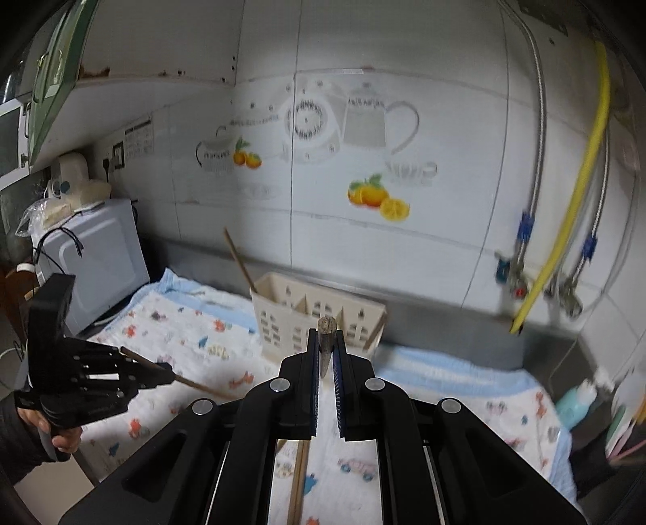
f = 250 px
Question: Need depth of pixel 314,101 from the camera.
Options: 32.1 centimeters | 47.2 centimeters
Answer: 32.1 centimeters

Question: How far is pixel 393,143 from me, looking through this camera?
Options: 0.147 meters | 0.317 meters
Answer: 0.317 meters

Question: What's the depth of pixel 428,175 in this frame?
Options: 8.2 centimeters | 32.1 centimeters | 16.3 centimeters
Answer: 32.1 centimeters

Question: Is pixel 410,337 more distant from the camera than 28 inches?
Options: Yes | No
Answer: No

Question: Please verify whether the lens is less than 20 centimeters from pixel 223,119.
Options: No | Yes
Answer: No

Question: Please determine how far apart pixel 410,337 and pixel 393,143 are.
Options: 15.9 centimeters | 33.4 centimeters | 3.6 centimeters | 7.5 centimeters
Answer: 33.4 centimeters

